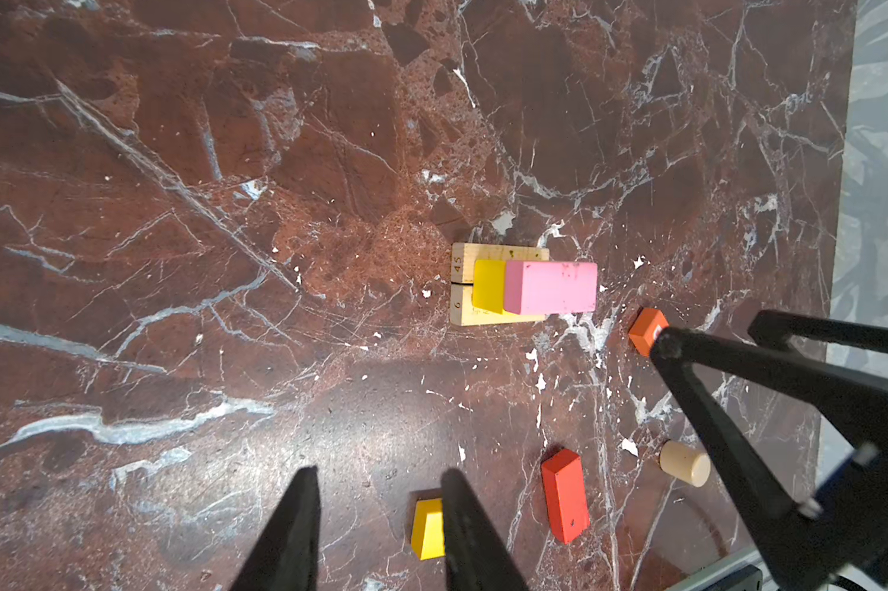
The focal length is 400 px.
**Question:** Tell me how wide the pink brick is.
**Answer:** Best guess: 28 millimetres.

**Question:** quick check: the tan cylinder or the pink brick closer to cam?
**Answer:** The pink brick is the nearer one.

